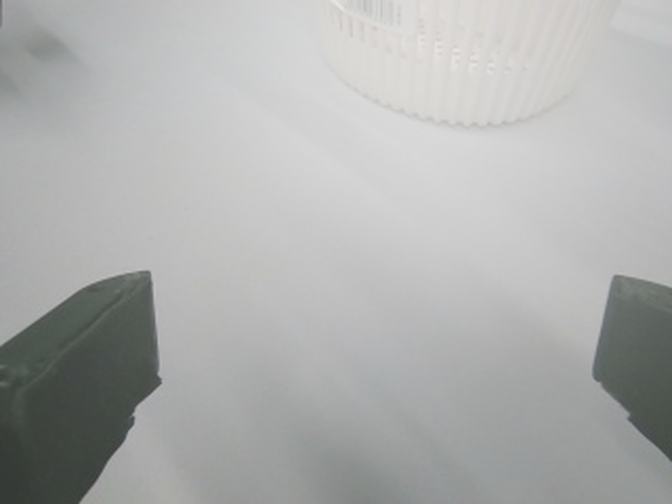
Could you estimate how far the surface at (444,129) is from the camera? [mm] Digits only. 228
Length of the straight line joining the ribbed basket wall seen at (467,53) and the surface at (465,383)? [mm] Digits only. 134
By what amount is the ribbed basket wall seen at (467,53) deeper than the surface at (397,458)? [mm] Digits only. 55
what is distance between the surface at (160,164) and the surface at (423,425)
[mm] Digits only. 169
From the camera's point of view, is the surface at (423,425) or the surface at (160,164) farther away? surface at (160,164)
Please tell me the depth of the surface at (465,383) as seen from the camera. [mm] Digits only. 151
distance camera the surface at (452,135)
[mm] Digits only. 225
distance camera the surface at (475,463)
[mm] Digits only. 137
